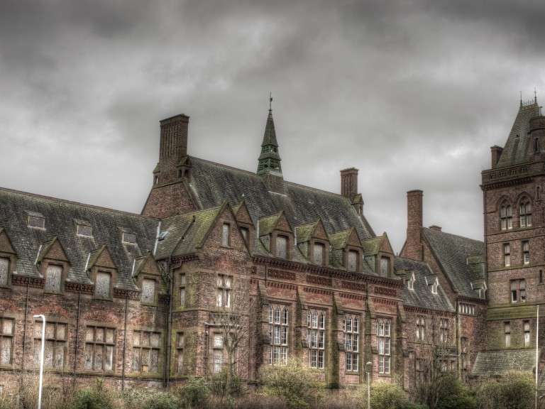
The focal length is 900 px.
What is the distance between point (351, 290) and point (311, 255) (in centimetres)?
484

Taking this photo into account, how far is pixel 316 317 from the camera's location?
2500 inches

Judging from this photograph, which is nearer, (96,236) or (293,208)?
(96,236)

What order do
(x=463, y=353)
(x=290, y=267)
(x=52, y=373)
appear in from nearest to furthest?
(x=52, y=373) < (x=290, y=267) < (x=463, y=353)

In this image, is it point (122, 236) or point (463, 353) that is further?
point (463, 353)

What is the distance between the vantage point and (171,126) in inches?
2547

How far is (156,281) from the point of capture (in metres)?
56.4

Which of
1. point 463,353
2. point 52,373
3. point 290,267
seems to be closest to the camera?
point 52,373

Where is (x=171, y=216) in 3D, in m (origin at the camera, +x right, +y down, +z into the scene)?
(-7.00, 0.86, 62.75)

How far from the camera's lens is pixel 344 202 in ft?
251

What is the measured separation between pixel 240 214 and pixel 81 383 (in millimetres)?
15324

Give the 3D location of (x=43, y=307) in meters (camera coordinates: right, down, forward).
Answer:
(-12.70, 5.69, 50.48)

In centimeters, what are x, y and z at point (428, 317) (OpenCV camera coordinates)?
(1308, 951, 7558)

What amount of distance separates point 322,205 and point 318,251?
9.37 meters

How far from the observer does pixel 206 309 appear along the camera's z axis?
5533cm

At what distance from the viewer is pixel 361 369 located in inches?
2581

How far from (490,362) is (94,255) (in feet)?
133

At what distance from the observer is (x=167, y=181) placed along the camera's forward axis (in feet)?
213

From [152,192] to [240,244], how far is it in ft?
35.3

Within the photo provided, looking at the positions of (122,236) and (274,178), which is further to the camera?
(274,178)

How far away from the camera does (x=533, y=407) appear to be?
67169 mm

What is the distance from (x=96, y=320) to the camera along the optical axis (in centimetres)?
5267

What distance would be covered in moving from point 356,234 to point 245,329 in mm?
13857
